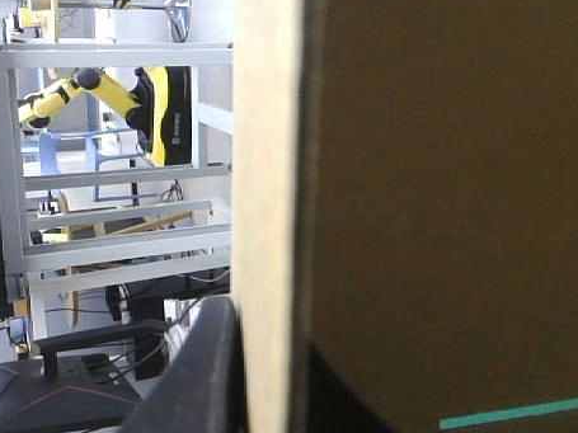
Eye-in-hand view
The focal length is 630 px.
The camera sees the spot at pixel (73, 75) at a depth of 328 cm.
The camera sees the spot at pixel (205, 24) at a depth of 320 cm.
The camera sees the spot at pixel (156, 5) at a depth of 371 cm.
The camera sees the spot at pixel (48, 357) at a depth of 153 cm.
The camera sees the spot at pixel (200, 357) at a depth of 9 cm.
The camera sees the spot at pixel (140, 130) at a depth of 350 cm.
